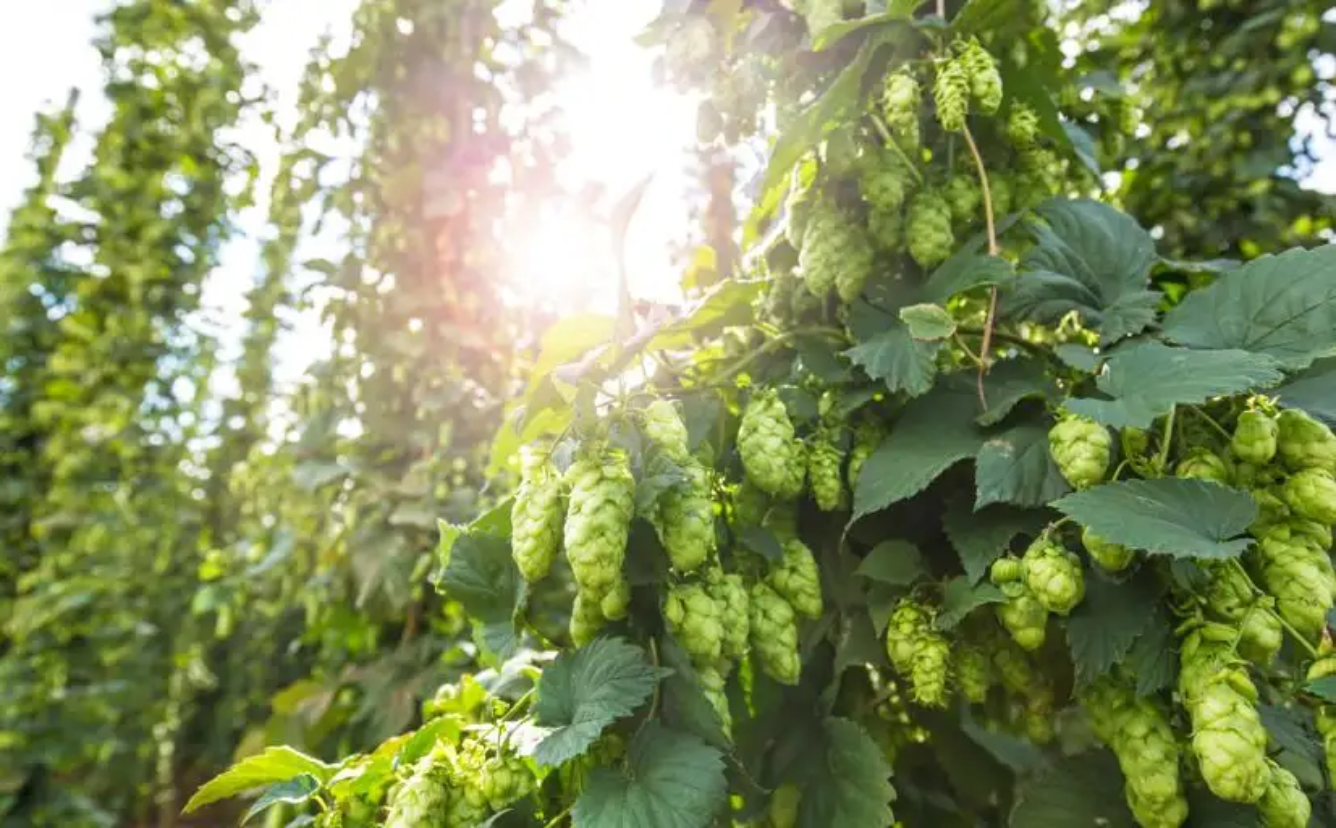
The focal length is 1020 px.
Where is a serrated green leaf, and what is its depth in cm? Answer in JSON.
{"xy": [1170, 382], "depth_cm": 37.1}
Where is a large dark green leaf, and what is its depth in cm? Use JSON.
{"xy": [1087, 270], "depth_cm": 46.9}
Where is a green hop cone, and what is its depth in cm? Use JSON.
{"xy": [599, 519], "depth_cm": 35.6}
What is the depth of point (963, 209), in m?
0.503
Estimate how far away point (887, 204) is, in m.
0.489
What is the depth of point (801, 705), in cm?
49.9
